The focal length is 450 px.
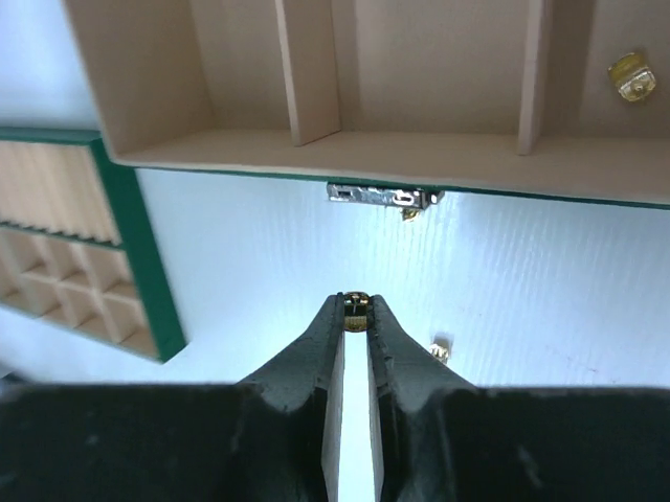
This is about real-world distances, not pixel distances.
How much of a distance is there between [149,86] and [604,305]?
20.3 cm

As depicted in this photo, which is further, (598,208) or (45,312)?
(45,312)

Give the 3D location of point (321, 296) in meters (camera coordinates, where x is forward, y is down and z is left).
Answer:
(0.246, 0.025, 0.007)

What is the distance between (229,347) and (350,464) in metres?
0.11

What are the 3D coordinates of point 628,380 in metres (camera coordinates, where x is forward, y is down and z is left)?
(0.178, 0.053, -0.121)

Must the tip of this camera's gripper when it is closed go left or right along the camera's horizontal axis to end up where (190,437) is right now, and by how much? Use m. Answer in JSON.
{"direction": "left", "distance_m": 0.017}

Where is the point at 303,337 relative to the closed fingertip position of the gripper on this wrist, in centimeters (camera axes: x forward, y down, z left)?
(-4.3, 0.3, 1.4)

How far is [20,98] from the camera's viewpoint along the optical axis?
0.30 meters

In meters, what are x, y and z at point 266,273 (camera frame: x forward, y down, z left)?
(0.260, 0.013, 0.039)

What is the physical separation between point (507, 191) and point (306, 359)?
2.53 inches

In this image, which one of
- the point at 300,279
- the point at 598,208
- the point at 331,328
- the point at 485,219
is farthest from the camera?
the point at 300,279

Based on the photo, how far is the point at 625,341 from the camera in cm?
17.2

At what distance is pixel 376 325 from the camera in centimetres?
11.3

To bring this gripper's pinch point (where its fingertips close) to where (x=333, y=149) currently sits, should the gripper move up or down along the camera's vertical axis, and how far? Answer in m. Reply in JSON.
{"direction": "up", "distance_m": 0.053}

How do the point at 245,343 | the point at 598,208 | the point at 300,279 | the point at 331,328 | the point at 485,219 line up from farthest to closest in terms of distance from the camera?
1. the point at 245,343
2. the point at 300,279
3. the point at 485,219
4. the point at 598,208
5. the point at 331,328

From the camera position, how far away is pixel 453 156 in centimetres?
13.7

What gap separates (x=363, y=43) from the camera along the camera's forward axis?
17.0cm

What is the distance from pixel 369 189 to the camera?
137 millimetres

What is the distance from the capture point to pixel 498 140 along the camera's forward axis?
151mm

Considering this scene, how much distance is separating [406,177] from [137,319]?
0.28m

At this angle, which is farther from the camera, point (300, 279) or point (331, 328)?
point (300, 279)

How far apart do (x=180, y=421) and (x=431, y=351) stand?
201 mm

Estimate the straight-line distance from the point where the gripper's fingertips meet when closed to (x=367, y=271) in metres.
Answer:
0.07

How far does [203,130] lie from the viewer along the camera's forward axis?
0.714ft

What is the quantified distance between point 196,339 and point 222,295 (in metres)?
0.06

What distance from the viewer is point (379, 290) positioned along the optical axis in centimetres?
22.4

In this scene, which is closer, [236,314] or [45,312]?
[236,314]
